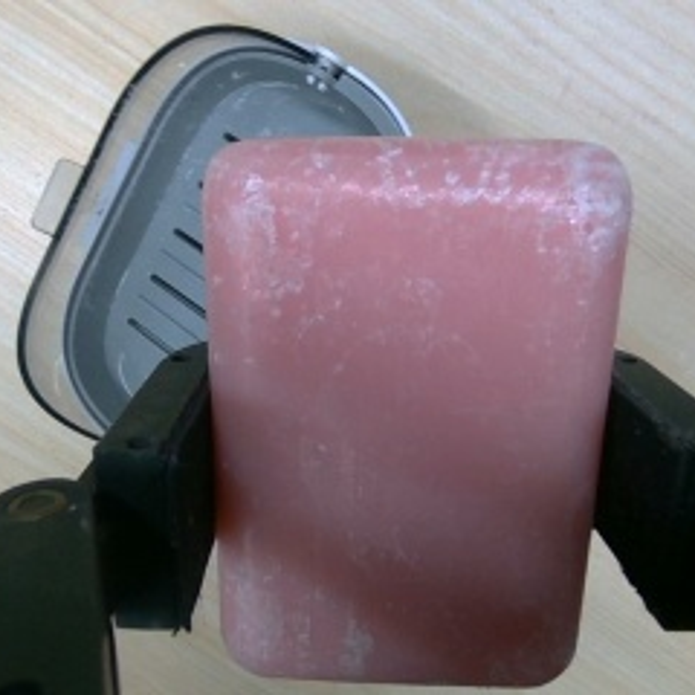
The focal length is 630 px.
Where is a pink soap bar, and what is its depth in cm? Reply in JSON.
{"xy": [415, 256], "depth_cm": 7.3}
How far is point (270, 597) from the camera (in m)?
0.086
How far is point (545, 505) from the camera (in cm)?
8.0
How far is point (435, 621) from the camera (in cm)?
8.5
